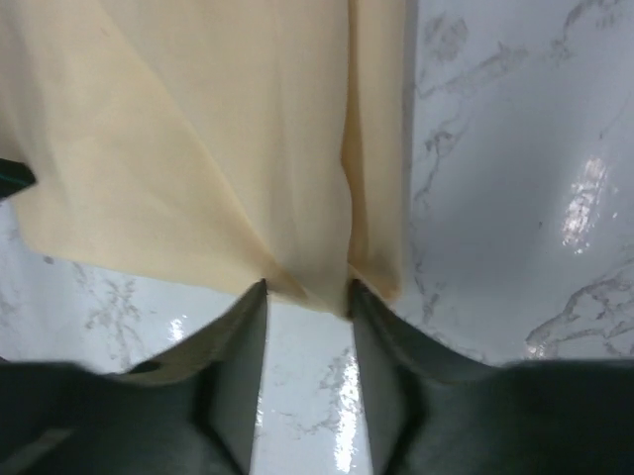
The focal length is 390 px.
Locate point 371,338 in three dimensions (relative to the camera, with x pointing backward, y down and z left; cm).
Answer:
(-9.8, 2.5, -1.4)

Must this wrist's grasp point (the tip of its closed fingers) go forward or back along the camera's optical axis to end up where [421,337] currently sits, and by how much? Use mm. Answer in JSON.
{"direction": "back", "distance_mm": 57}

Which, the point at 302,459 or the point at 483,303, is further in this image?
the point at 302,459

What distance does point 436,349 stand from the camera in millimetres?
84

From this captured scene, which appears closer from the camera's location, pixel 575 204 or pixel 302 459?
pixel 575 204

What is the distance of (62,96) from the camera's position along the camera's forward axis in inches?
7.46

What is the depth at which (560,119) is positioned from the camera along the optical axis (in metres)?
0.108

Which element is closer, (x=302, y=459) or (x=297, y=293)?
(x=297, y=293)

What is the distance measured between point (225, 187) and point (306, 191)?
0.043m

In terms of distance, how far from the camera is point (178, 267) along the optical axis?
0.628 ft

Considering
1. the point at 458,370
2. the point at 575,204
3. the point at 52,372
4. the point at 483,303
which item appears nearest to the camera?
the point at 52,372

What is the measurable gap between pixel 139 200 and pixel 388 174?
124 millimetres

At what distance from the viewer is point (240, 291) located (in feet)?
0.593

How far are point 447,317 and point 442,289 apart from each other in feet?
0.036

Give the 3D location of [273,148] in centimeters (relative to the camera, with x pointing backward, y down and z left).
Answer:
(-14.5, -3.4, 1.5)

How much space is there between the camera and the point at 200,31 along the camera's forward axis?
0.479 feet

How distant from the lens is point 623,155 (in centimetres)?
10.4

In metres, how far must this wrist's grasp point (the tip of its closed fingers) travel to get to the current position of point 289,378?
0.065

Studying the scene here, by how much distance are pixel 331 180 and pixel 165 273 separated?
0.369ft

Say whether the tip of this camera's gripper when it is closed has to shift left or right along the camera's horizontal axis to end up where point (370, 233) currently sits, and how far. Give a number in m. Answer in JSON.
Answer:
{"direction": "right", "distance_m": 0.022}

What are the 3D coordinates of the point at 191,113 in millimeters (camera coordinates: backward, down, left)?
(-161, -52, 51)

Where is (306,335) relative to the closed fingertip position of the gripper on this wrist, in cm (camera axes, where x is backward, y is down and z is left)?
(-2.8, 2.4, 0.2)

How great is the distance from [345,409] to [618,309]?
116 millimetres

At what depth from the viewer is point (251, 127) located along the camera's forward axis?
0.486 ft

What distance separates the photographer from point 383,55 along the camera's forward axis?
12.0 cm

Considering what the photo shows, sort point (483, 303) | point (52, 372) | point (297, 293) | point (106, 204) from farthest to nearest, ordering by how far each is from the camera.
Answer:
point (106, 204)
point (297, 293)
point (483, 303)
point (52, 372)
